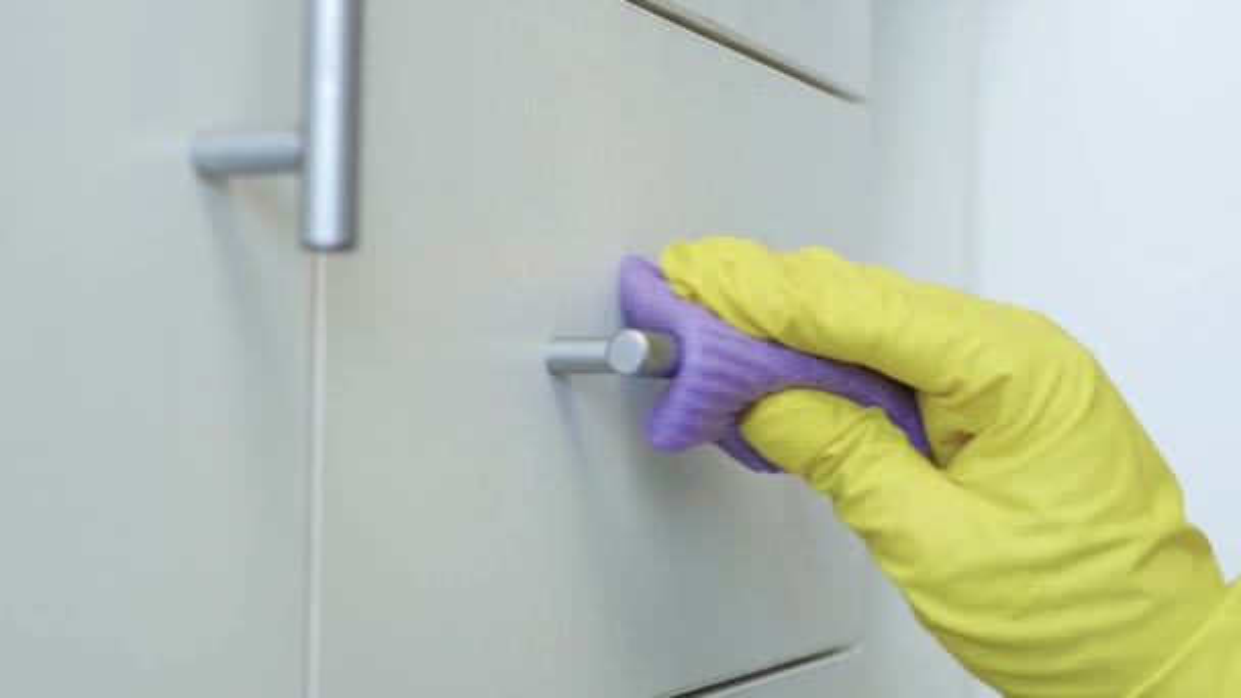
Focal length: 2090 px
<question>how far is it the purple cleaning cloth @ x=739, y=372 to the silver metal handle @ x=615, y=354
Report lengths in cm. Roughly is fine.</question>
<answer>4 centimeters.</answer>
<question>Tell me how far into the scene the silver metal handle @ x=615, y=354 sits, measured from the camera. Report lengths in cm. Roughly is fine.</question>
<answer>49 centimeters.</answer>
